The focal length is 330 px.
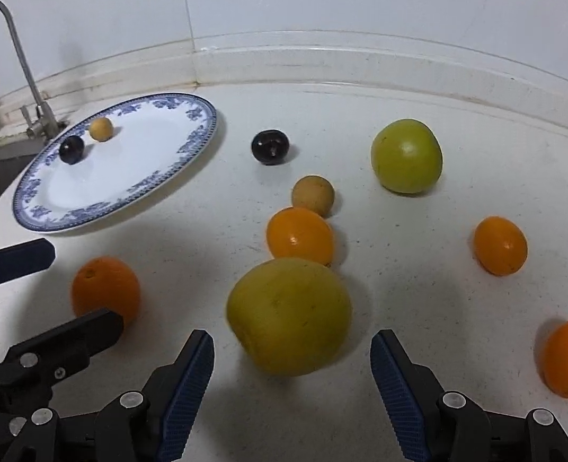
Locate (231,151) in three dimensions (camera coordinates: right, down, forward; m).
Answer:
(-0.044, -0.066, 0.267)

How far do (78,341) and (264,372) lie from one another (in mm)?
83

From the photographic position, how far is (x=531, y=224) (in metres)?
0.189

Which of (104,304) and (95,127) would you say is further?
(95,127)

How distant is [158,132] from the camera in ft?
0.982

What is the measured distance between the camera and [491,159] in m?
0.243

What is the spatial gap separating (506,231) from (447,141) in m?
0.141

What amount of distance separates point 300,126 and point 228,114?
0.267 feet

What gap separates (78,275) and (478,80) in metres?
0.418

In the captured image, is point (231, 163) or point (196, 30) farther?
point (196, 30)

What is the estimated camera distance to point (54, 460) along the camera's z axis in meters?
0.044

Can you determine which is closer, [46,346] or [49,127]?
[46,346]

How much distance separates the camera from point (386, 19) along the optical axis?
0.975 ft

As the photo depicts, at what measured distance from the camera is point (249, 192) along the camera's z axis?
0.227 meters

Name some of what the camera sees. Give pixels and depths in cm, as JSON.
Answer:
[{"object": "yellow apple", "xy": [289, 315], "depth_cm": 11.0}]

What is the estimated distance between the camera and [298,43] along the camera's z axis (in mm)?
340

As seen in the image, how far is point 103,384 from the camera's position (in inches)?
5.38

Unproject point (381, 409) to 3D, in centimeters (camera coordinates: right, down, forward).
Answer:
(4.2, 7.7, 12.3)
